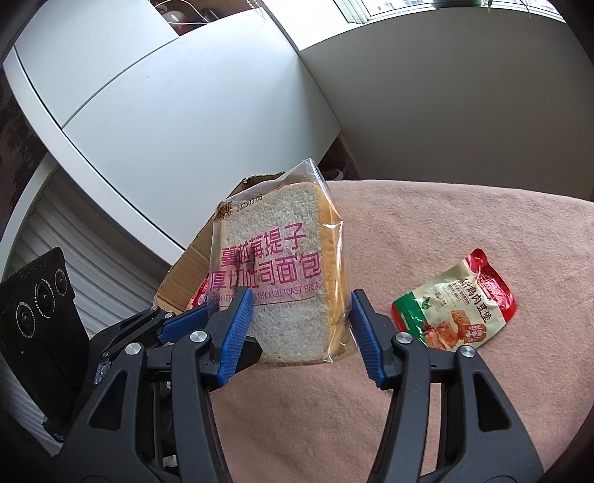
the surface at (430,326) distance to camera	14.7 centimeters
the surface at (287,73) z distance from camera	52.7 centimeters
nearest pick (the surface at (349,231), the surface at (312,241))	The surface at (312,241)
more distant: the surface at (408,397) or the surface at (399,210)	The surface at (399,210)
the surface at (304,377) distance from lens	17.8 centimeters
